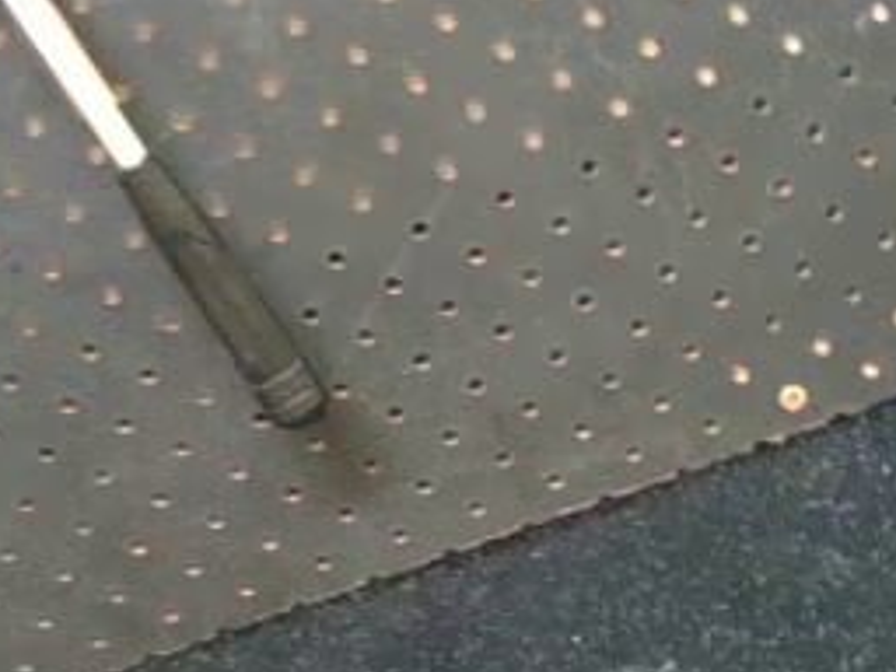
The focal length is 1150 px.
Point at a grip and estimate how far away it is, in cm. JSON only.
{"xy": [274, 369], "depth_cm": 33.7}
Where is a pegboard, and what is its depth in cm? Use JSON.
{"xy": [719, 78], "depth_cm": 32.4}
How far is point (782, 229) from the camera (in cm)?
33.8
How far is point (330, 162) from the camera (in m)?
0.33
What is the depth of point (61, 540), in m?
0.36
